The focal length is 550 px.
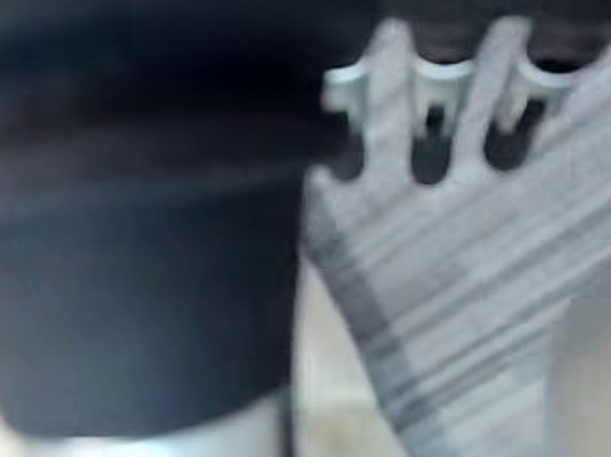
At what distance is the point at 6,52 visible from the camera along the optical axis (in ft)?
0.138

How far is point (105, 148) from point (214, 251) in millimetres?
12

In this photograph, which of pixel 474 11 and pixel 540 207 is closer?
pixel 474 11

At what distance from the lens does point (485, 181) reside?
60.7 cm

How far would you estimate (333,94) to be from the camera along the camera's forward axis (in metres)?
0.103

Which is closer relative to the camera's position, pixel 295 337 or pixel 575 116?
pixel 295 337

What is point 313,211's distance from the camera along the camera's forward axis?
709mm

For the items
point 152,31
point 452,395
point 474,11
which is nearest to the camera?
point 152,31

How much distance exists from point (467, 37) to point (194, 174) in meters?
0.065

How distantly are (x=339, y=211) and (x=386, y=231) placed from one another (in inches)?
2.83

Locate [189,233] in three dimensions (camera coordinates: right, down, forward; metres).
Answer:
(-0.010, 0.000, 0.047)

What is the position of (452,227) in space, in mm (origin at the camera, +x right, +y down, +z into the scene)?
(166, -2, 612)

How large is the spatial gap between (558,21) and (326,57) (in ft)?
0.147

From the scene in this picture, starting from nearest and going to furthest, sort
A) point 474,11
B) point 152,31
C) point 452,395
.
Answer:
point 152,31, point 474,11, point 452,395

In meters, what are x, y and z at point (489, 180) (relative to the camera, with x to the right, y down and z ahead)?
(0.204, -0.054, 0.606)

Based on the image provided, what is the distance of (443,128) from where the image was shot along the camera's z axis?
149 mm

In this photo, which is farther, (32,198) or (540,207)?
(540,207)

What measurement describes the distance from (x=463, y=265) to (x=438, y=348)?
0.311 ft

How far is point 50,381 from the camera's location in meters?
0.052

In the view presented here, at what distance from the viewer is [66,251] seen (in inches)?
1.83

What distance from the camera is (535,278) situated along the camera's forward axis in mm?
552

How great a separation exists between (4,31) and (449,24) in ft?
0.189

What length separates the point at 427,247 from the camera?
0.620m
